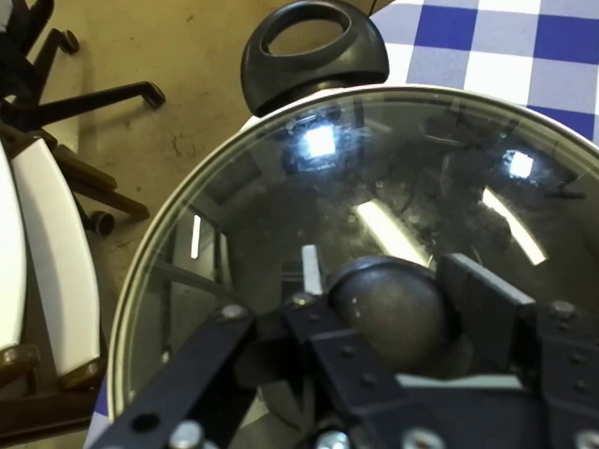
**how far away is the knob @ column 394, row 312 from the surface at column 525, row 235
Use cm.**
9.7 centimeters.

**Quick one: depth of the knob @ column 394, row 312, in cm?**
14.9 centimeters.

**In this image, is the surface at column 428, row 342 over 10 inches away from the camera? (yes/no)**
No.

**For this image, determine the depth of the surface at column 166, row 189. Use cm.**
118.5 centimeters.

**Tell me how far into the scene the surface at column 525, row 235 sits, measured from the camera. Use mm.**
210 millimeters.

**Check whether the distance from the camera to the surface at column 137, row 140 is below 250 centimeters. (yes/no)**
Yes.

